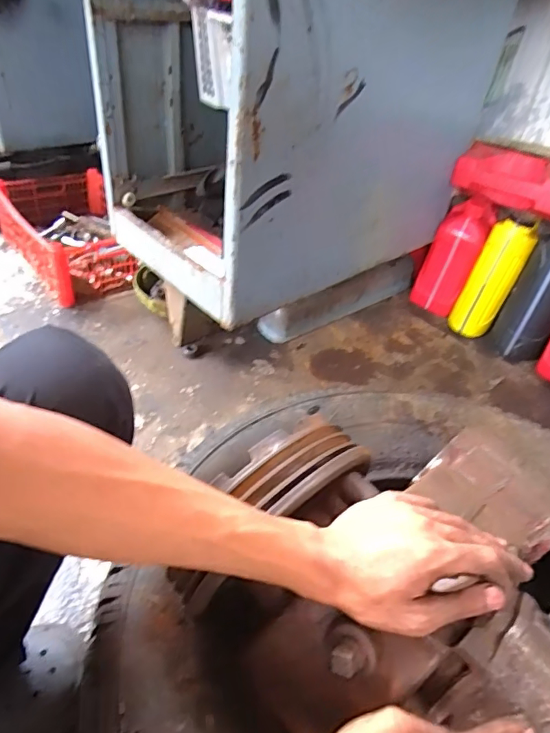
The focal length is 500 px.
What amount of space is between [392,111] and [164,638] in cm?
83.3

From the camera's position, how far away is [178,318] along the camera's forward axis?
0.99m

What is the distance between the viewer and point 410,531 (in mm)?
350

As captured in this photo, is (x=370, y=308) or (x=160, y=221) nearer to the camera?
(x=160, y=221)

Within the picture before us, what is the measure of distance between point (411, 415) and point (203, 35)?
716 mm

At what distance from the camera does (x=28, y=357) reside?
351 mm

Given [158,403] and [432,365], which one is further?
[432,365]

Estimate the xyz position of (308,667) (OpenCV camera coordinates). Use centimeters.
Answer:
(2.5, 22.6, 38.1)

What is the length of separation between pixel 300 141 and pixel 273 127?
0.05 metres

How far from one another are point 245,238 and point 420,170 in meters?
0.46

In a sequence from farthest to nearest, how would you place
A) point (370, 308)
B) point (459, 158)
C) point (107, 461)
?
point (370, 308) > point (459, 158) > point (107, 461)

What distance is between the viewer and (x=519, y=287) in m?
1.07

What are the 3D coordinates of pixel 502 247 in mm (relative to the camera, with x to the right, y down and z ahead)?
(482, -254, 1048)

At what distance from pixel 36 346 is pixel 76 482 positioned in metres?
0.12

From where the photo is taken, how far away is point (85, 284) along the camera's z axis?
1.12m

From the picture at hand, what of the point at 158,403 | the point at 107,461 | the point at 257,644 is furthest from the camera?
the point at 158,403

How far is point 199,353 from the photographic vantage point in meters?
1.04

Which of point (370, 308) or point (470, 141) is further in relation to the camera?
point (370, 308)

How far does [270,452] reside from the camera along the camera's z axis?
1.394 ft

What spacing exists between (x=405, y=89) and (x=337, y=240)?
0.895 ft

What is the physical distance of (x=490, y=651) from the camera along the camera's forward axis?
34.9cm

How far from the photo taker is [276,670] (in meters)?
0.41

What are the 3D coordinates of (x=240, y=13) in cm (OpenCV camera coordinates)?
(-4.2, -42.4, 58.2)
